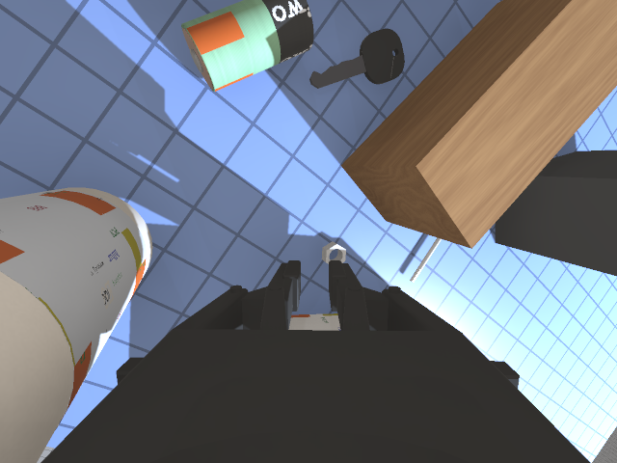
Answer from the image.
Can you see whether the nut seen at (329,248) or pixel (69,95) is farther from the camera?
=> The nut seen at (329,248)
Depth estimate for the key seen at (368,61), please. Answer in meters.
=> Approx. 0.155 meters
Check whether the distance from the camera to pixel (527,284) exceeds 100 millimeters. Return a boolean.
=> True
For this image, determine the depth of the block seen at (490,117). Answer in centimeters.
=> Approx. 11.3 centimeters
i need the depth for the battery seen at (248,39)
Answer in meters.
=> Approx. 0.115 meters
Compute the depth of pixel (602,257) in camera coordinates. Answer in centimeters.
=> Approx. 16.0 centimeters
